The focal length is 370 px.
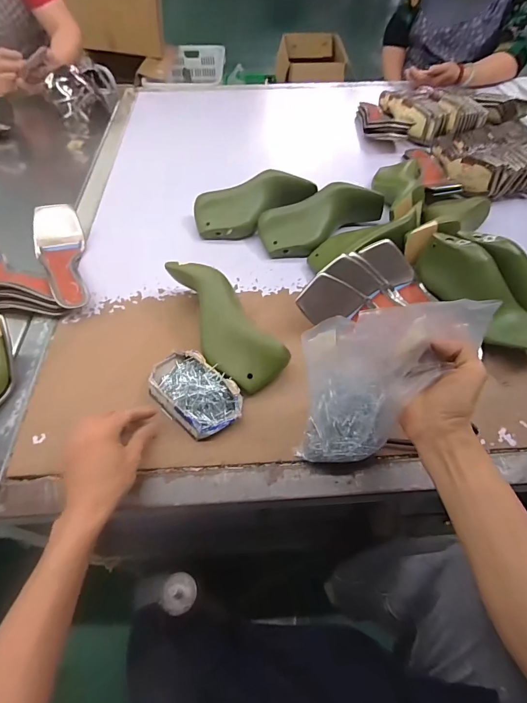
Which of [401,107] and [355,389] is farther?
[401,107]

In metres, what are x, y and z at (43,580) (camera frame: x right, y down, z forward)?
(-0.179, 0.187, 0.304)

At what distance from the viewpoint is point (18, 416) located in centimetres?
48.8

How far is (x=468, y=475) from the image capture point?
32.2cm

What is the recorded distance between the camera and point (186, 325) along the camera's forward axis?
0.575 meters

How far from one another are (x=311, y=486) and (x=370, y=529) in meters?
0.422

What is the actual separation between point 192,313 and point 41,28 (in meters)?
1.318

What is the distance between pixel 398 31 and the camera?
1323 millimetres

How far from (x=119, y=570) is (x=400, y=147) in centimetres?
114.1

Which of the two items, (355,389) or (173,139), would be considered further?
(173,139)

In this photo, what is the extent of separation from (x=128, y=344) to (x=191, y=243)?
0.764 ft

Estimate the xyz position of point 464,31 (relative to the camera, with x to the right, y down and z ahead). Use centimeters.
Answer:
(65.4, -104.2, 117.9)

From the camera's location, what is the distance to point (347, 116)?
104.0 cm

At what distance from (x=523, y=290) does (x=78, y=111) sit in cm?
104.8

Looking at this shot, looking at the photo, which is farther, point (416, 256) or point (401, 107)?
point (401, 107)

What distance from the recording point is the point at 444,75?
1026 mm

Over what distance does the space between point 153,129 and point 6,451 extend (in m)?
0.963

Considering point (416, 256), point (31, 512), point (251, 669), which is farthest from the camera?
point (416, 256)

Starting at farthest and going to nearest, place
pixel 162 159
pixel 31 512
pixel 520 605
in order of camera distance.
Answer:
1. pixel 162 159
2. pixel 31 512
3. pixel 520 605

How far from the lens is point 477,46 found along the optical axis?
1.176m

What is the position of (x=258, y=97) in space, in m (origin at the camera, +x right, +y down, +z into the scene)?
(-0.015, -0.766, 1.099)

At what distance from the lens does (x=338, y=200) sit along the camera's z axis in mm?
642

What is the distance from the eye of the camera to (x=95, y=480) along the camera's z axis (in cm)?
36.3
